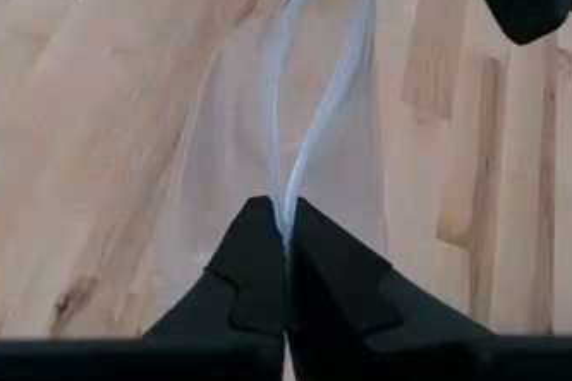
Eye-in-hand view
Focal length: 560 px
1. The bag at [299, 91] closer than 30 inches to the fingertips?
Yes
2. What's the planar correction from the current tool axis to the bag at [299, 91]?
1.9 inches right, 2.5 inches down
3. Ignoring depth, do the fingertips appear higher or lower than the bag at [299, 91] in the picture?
Lower
